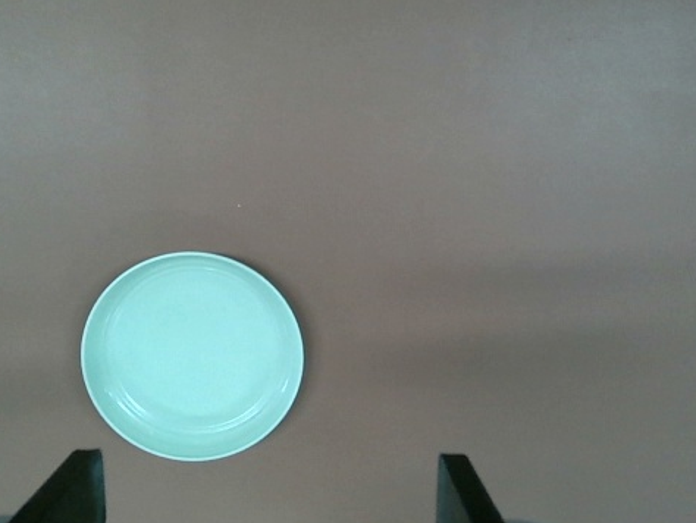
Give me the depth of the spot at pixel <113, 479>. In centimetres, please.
I'd estimate 54.4 centimetres.
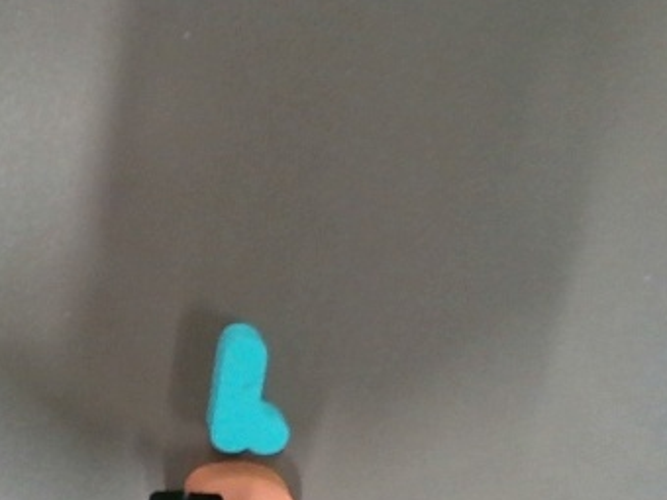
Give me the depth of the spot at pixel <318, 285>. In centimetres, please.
I'd estimate 16.0 centimetres.
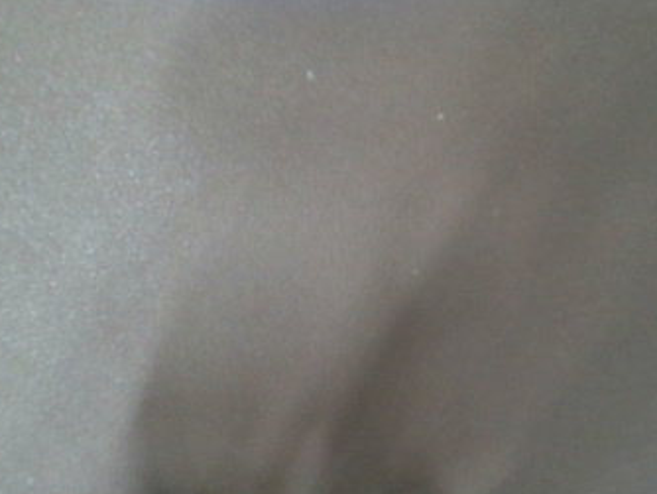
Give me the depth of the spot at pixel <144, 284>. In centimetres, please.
I'd estimate 14.4 centimetres.
